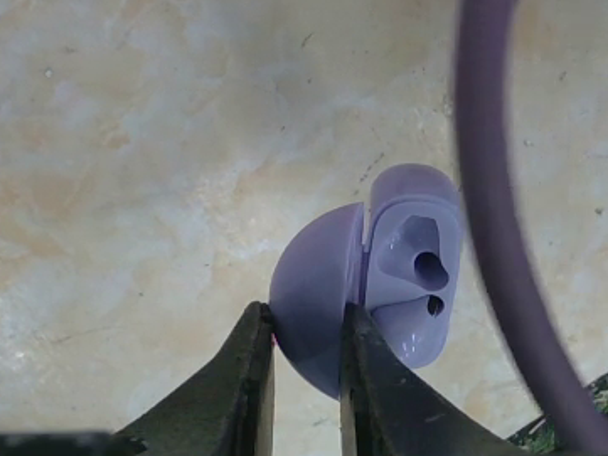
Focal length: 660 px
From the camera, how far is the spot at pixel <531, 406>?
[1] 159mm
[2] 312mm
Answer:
[2]
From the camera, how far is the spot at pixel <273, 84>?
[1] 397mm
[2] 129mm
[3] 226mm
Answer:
[3]
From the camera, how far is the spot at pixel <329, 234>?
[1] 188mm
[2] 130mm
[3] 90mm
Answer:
[2]
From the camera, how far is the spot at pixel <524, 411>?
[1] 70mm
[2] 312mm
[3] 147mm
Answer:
[2]
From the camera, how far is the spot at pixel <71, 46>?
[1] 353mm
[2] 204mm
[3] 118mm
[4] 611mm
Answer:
[2]
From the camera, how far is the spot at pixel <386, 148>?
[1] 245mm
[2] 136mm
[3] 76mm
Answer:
[1]
